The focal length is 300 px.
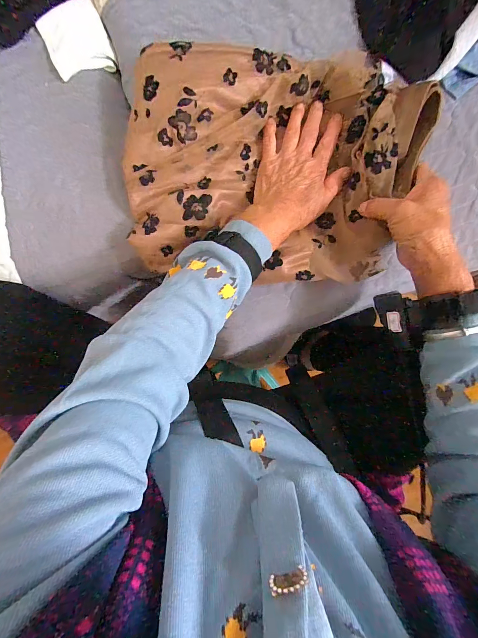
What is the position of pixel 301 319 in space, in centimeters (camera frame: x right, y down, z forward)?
(9.0, 0.1, 42.7)

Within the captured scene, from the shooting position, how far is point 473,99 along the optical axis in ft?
1.28

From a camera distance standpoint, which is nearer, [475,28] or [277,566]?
[277,566]

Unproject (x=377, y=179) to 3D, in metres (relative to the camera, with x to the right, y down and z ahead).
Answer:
(0.159, -0.161, 0.340)

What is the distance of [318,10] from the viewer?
39.1cm

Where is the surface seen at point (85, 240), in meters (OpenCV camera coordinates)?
(-0.225, -0.114, 0.432)

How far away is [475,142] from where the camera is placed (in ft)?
1.27

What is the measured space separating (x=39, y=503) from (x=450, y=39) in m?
0.59

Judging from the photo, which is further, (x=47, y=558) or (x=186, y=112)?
(x=186, y=112)

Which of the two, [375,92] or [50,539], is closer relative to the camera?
[50,539]

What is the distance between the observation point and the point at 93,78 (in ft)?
1.38

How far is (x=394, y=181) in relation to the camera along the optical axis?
0.34 m

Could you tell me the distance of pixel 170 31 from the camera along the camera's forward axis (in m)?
0.38

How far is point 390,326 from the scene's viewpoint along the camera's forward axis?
346mm

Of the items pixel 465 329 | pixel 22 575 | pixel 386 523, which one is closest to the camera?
pixel 22 575

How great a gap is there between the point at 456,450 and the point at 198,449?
24.8cm

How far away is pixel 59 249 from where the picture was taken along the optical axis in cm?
43.2

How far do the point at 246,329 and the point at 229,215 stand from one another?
15.6cm

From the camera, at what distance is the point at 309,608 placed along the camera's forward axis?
141 millimetres

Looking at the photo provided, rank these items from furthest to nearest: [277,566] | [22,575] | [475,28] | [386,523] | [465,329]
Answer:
1. [475,28]
2. [465,329]
3. [386,523]
4. [277,566]
5. [22,575]

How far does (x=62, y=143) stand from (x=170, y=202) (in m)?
0.18

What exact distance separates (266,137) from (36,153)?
12.53 inches

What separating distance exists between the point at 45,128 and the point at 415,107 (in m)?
0.47
